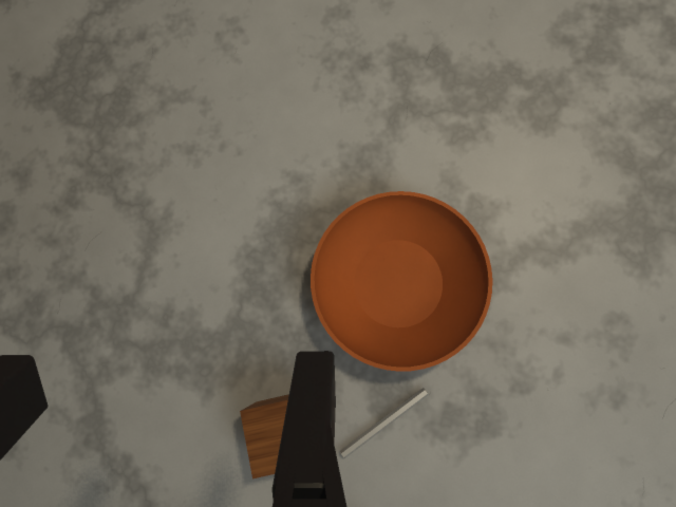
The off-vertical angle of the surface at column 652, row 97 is 90 degrees.
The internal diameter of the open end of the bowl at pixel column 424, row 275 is 11.4 cm.
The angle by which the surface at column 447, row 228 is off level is 51 degrees.
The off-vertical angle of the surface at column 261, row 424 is 90 degrees.
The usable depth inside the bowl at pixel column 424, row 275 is 3.0 cm.
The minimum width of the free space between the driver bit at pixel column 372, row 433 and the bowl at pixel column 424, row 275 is 2.7 cm.
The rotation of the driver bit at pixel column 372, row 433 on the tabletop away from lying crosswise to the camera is 36 degrees.
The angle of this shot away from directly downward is 11 degrees.
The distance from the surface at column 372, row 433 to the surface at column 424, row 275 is 11.6 cm.
